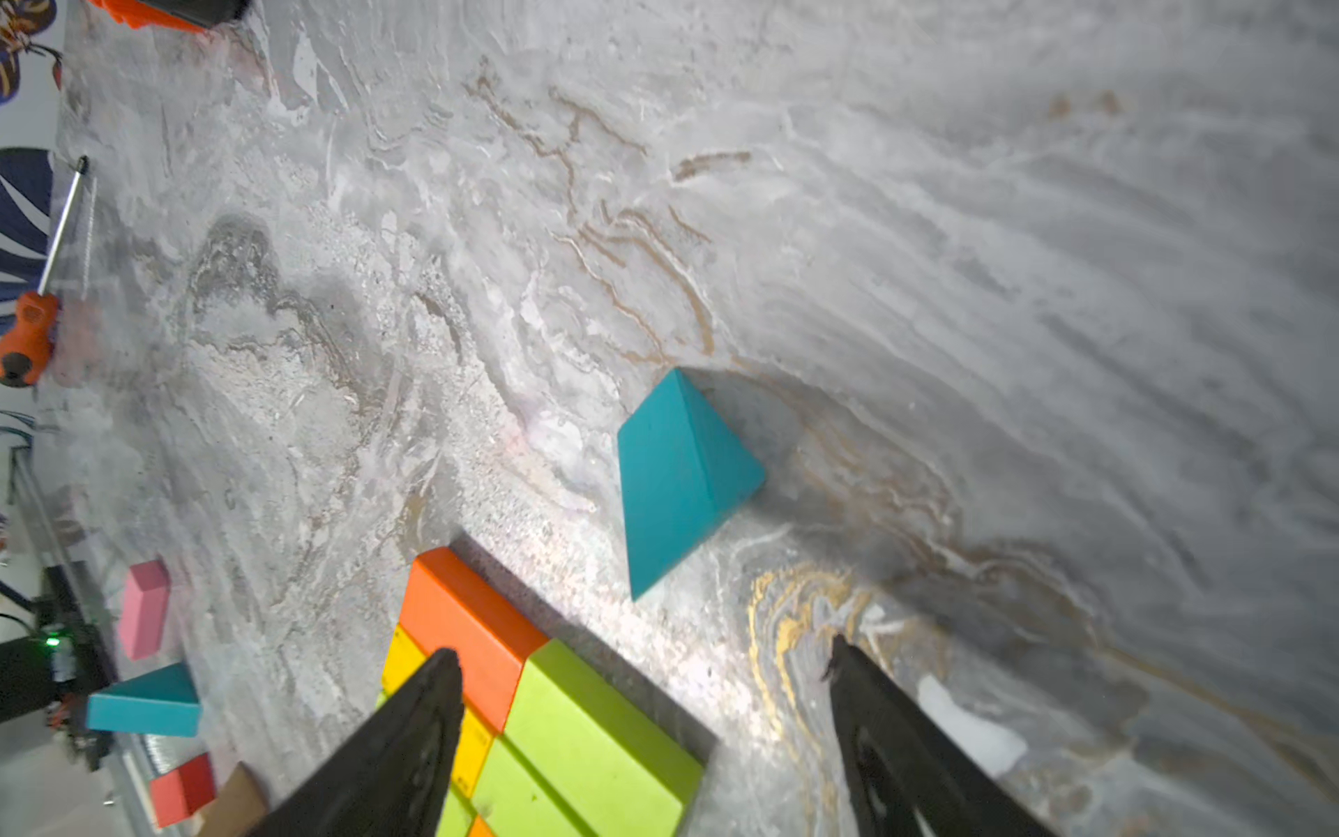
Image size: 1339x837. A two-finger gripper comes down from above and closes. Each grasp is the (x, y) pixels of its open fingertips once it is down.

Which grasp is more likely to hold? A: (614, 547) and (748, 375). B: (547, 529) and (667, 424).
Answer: A

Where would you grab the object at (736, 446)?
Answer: [[614, 526], [749, 398]]

